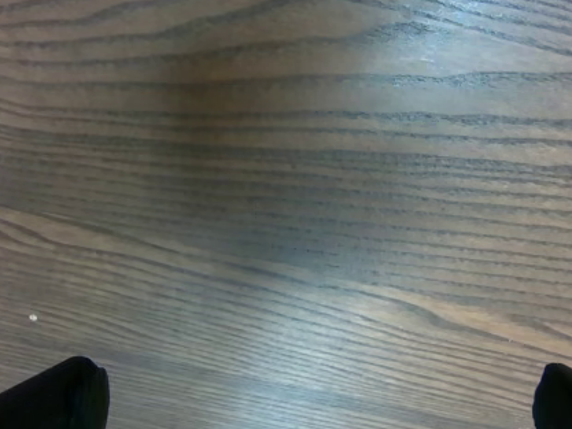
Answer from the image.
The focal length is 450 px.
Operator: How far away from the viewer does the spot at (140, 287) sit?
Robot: About 23.0 centimeters from the camera.
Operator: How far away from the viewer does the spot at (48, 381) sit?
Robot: About 8.2 centimeters from the camera.
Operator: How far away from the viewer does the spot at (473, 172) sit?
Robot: About 19.3 centimeters from the camera.
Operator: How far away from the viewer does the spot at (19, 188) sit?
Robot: About 21.7 centimeters from the camera.
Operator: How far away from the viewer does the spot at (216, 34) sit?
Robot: About 18.4 centimeters from the camera.
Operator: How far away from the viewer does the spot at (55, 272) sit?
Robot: About 23.2 centimeters from the camera.
